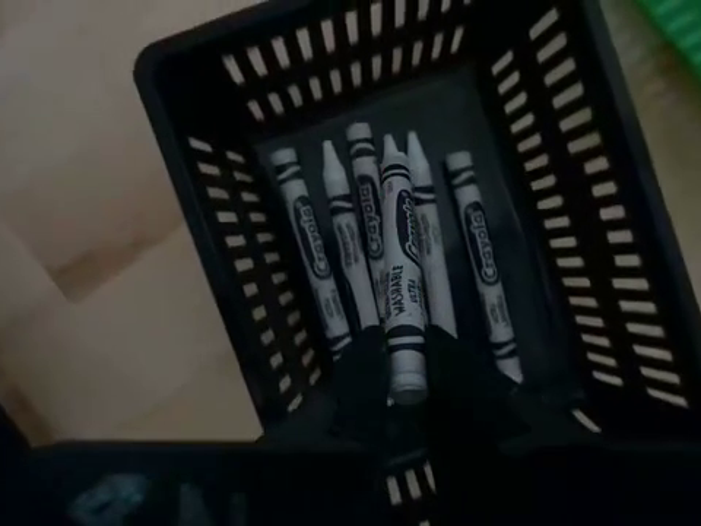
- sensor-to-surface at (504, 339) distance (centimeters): 15.9
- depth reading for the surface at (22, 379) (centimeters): 17.3
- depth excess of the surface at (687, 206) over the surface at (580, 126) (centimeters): 4.2
